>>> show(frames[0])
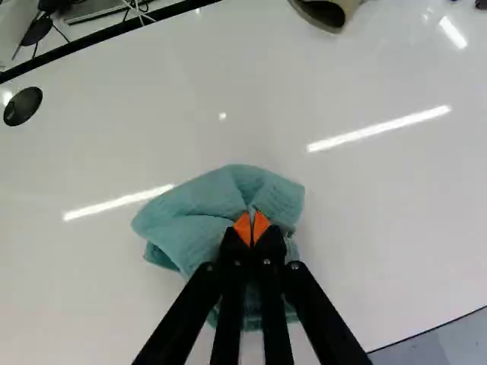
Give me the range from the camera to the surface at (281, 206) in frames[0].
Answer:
19.1 cm
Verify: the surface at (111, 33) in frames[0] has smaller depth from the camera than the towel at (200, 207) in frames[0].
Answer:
No
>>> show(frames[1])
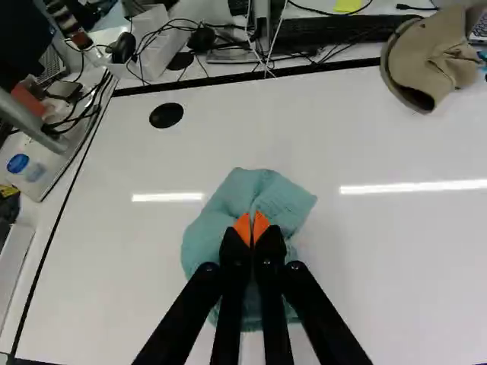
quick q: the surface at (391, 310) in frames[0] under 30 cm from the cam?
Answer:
Yes
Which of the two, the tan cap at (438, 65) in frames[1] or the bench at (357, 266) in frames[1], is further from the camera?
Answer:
The tan cap
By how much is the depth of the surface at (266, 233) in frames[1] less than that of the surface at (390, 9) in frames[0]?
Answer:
13.5 cm
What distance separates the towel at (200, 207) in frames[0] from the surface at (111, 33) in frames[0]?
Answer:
42.0 cm
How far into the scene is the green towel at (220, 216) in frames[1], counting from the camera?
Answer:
18.2 cm
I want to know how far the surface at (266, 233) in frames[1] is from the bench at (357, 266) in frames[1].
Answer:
19.4 cm
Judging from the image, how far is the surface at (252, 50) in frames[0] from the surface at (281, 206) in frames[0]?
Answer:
26.8 cm
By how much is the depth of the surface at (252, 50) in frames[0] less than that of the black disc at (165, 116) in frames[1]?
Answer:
14.8 cm
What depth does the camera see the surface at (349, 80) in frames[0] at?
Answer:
25.9 cm
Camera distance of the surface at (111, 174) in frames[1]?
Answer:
38.0 cm
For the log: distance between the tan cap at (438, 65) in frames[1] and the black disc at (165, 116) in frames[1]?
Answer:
62.6 cm
